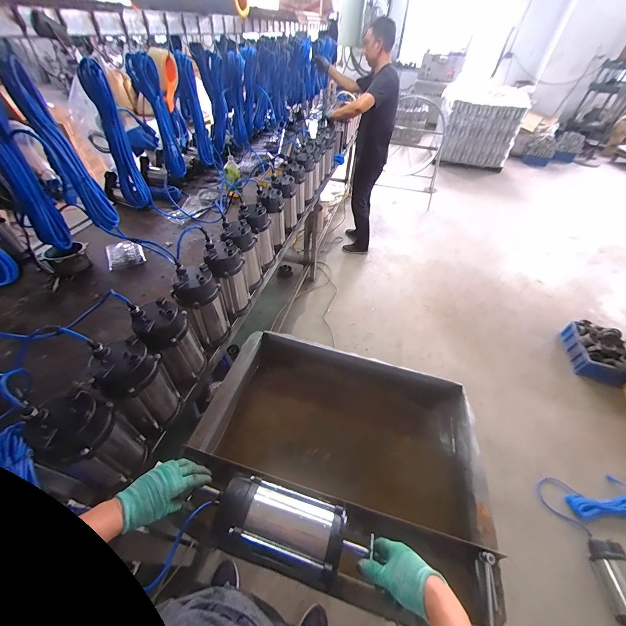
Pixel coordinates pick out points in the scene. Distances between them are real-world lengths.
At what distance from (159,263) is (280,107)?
1.256 meters

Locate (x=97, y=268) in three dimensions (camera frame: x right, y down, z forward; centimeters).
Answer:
(-87.8, -18.0, 112.4)

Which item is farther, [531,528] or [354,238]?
[354,238]

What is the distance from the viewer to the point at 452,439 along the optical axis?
2.789ft

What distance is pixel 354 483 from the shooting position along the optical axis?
880 mm

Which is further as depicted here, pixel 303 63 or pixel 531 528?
pixel 303 63

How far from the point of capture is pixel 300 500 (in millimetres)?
574

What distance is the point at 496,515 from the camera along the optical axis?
1296 mm

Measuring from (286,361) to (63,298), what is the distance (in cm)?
86.0

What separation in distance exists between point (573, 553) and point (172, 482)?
1.653 meters

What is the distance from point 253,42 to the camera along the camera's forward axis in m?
1.274

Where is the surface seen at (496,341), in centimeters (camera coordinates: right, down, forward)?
(130.0, 20.5, 195.4)

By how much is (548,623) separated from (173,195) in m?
2.458

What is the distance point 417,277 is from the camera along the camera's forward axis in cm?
242.9

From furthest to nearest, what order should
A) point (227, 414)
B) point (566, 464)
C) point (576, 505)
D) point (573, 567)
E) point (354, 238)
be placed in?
1. point (354, 238)
2. point (566, 464)
3. point (576, 505)
4. point (573, 567)
5. point (227, 414)

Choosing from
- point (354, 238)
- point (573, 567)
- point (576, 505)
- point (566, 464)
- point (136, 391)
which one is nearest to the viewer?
point (136, 391)

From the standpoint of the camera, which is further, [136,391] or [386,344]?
[386,344]

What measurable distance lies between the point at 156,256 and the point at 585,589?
7.316ft

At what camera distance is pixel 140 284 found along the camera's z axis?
3.718 ft

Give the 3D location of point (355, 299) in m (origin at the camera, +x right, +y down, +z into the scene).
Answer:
(0.341, -0.110, 2.214)

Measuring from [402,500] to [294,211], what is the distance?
127.6cm

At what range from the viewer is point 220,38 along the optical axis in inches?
44.54

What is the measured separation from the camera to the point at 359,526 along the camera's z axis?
625 mm
